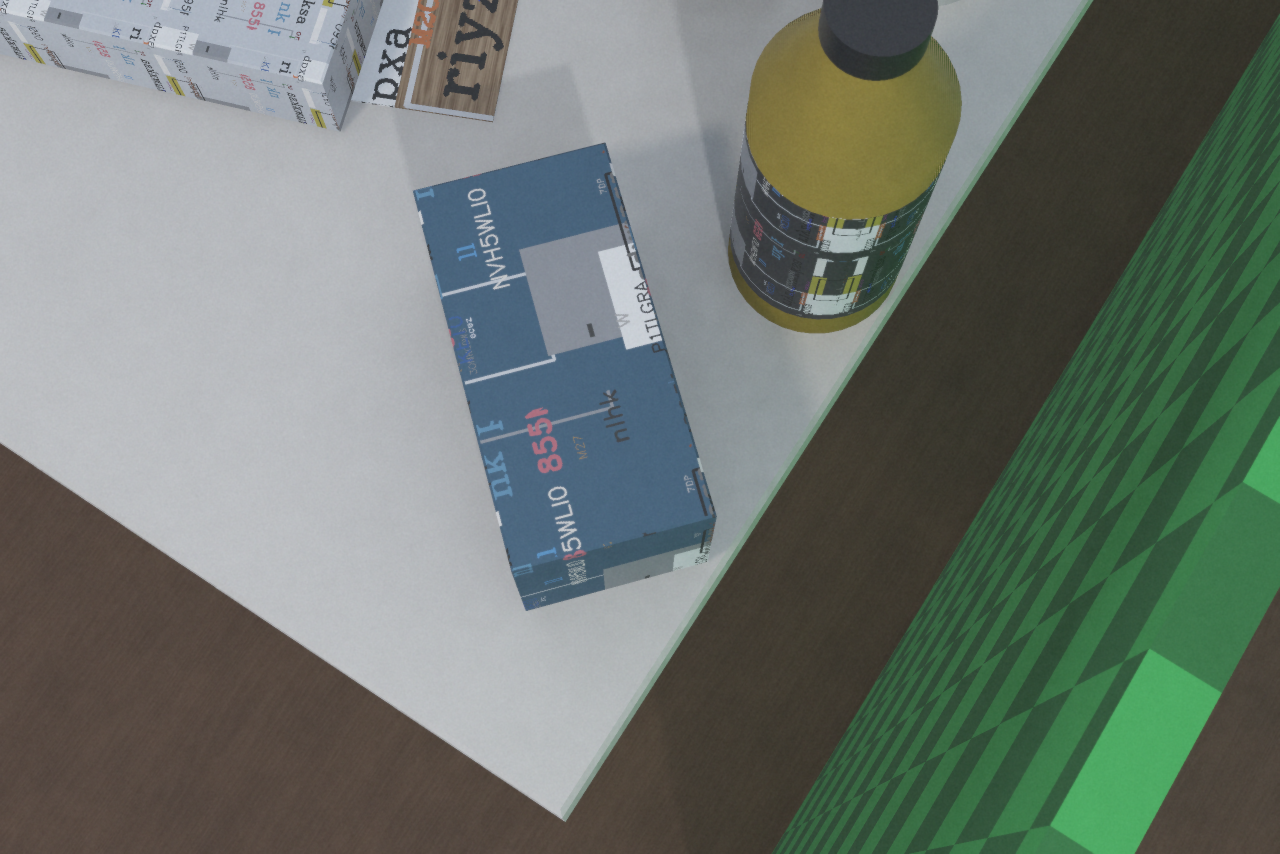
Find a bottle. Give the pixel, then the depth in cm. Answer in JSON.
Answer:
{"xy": [839, 160], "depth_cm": 46.0}

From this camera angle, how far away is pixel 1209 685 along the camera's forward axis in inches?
15.81

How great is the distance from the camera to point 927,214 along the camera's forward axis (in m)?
0.594

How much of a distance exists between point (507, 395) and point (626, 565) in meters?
0.069

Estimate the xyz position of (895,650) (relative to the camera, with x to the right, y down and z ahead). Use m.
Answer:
(0.223, 0.195, 1.432)

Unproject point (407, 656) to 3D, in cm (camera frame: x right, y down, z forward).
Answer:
(-7.8, 7.7, 54.8)

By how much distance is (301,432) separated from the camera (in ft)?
1.870

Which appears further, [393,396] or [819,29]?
[393,396]

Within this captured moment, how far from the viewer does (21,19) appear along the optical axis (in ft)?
1.888

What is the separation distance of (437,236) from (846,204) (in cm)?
13.1

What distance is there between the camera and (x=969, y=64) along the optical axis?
0.611 m

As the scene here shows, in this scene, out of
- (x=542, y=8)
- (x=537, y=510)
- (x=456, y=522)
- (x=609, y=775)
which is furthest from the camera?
(x=609, y=775)

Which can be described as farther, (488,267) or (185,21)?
(185,21)

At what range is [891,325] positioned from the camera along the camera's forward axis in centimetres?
153.1

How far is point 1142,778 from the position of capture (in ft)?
1.297

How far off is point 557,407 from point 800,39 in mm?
131

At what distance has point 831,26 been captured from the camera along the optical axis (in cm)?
42.6

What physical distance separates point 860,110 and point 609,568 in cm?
16.6
